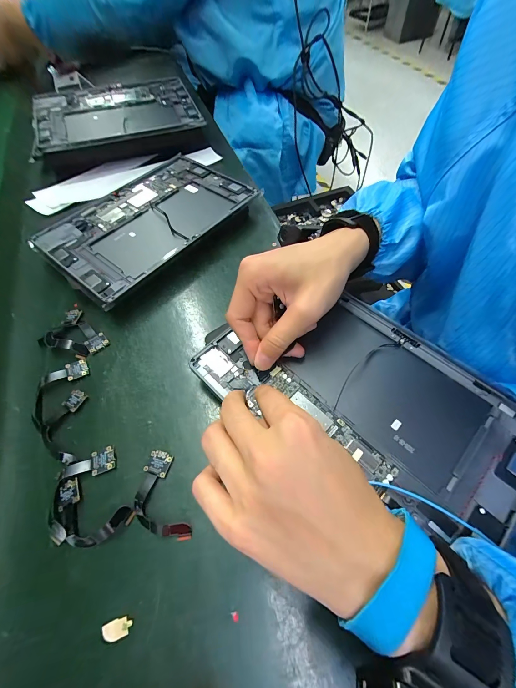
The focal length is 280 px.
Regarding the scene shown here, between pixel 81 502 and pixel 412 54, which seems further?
pixel 412 54

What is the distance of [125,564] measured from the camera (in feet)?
0.668

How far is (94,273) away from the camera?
318 millimetres

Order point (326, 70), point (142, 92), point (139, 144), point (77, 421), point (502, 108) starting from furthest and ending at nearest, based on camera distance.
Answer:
point (326, 70), point (142, 92), point (139, 144), point (77, 421), point (502, 108)

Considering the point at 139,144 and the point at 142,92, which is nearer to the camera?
the point at 139,144

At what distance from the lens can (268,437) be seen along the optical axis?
0.148 meters

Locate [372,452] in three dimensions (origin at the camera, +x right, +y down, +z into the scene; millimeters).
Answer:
(88, 84, 214)

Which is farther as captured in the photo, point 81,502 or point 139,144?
point 139,144

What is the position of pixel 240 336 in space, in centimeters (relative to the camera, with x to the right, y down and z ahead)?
(-1.4, -0.7, 23.5)

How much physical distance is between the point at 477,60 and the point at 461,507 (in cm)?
30.5

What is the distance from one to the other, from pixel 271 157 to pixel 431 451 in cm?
74.2

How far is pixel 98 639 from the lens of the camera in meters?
0.182

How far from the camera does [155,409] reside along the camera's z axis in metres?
0.263

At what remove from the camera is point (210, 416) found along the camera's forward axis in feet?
0.845

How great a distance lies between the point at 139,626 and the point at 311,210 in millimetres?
805

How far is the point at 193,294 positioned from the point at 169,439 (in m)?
0.165

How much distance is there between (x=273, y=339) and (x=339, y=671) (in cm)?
21.8

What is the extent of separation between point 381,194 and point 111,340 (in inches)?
12.59

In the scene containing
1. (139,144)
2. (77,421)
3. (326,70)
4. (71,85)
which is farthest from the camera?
(71,85)

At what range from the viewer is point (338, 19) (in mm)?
553

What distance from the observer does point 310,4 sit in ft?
1.624

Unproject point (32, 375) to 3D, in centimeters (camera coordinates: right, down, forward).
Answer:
(-22.8, 3.2, 28.0)

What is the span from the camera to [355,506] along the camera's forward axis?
0.479ft
